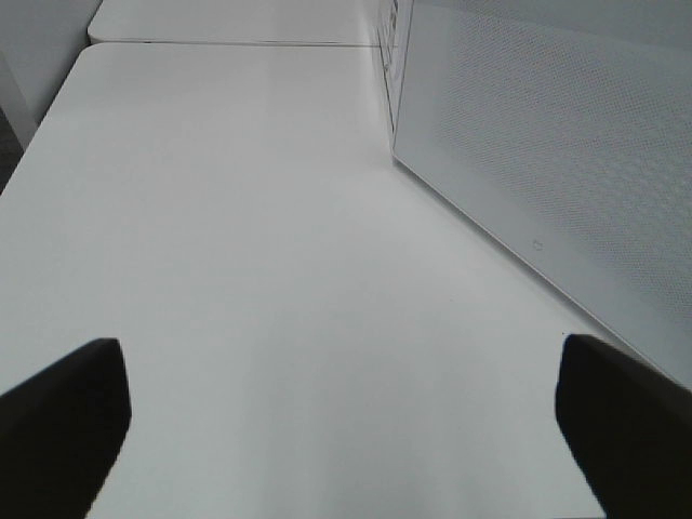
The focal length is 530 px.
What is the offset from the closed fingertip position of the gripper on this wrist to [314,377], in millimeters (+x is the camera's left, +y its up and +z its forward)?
(20, -65, 245)

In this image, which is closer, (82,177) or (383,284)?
(383,284)

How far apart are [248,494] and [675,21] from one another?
34.3cm

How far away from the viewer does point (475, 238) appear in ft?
1.51

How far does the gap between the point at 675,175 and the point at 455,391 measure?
0.19m

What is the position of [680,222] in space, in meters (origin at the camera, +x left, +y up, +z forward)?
(-0.193, 0.008, 0.310)

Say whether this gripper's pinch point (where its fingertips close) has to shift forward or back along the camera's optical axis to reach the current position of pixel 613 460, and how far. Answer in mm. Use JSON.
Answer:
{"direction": "back", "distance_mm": 20}

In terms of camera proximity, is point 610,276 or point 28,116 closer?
point 610,276

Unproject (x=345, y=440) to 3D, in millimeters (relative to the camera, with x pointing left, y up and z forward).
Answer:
(-1, -129, 337)

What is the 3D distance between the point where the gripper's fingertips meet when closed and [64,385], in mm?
56

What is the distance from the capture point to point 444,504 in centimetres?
31.4

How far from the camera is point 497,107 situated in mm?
392

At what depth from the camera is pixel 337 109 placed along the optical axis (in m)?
0.58

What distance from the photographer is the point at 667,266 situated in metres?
0.33

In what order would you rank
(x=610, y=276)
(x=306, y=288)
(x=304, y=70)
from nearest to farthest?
(x=610, y=276) < (x=306, y=288) < (x=304, y=70)

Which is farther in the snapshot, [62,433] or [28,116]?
[28,116]

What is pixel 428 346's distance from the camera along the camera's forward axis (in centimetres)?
38.6

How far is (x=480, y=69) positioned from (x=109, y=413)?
355 mm

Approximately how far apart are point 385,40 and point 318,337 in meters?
0.38

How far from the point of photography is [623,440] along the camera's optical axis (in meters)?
0.10

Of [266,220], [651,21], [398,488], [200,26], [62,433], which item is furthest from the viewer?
[200,26]

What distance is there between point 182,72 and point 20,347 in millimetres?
366

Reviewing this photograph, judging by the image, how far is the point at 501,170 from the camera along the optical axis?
16.33 inches

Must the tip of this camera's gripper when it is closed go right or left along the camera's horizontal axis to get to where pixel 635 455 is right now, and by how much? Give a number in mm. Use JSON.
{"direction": "right", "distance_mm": 51}

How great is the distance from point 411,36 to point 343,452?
319 mm

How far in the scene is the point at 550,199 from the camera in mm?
385

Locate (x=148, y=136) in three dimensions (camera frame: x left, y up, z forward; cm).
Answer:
(19.8, 10.0, 54.4)
